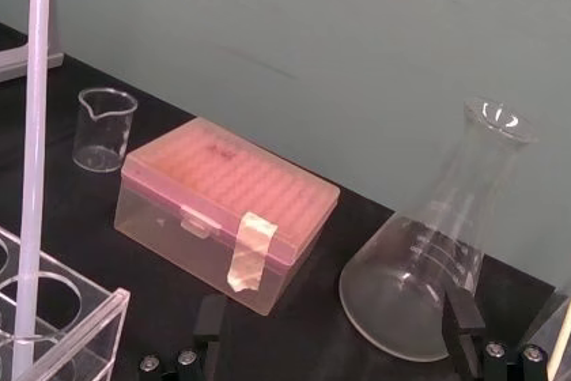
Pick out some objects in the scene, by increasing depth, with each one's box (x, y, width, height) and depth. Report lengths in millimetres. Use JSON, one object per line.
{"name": "pink pipette tip box", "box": [114, 118, 225, 196], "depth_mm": 304}
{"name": "glass Erlenmeyer flask", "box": [340, 98, 194, 264], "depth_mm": 310}
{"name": "small glass beaker", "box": [72, 87, 65, 86], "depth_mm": 389}

